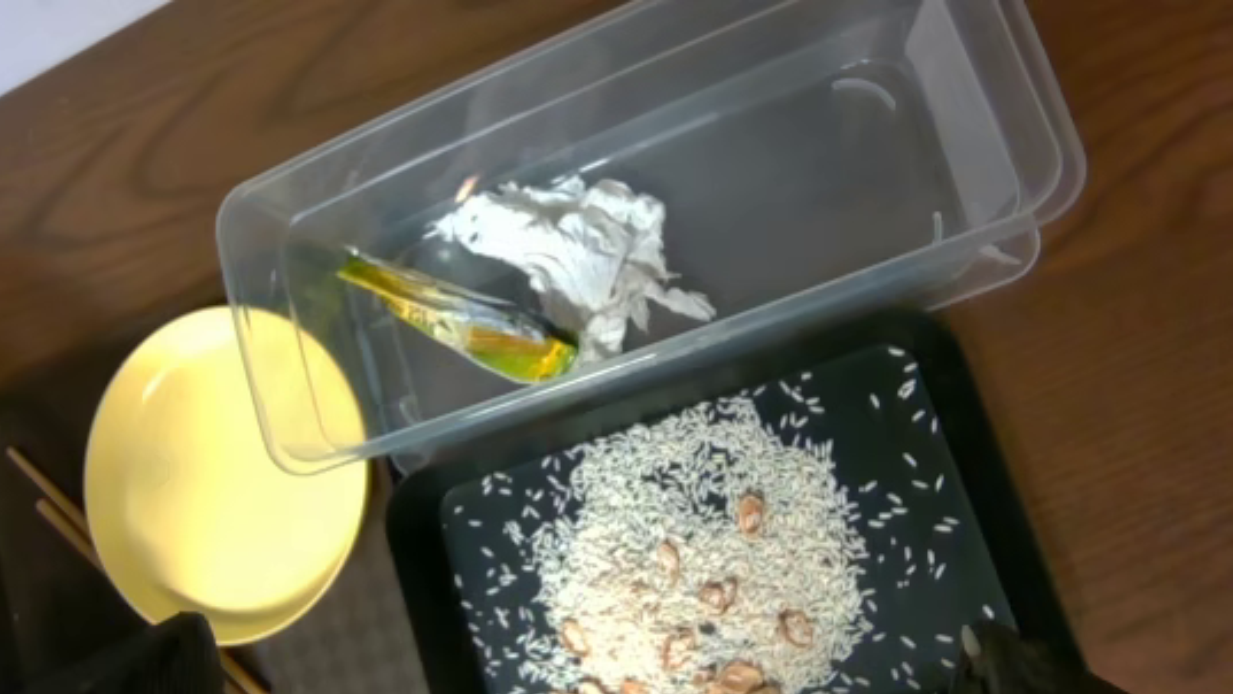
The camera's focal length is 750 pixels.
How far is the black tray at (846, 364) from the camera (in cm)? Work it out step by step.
True size ≈ 28.6 cm
Edge pixels: (428, 676), (1023, 516)
Size in pixels = √((1023 - 428)² + (676 - 516)²) = 616 px
Depth = focal length · true size / size in pixels = 750 · 28.6 / 616 = 34.8 cm
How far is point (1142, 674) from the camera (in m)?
0.31
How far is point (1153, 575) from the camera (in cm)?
31.1
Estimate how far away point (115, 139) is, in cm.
47.2
